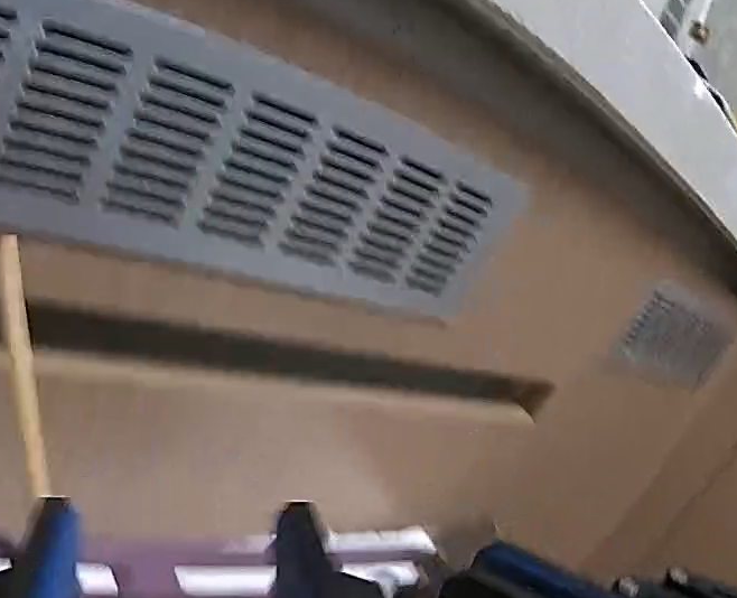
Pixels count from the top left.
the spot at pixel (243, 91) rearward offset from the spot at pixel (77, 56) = 3.9 cm.
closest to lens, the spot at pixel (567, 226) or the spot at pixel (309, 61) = The spot at pixel (309, 61).
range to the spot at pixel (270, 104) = 23.3 cm.
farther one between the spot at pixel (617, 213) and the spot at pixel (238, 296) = The spot at pixel (617, 213).
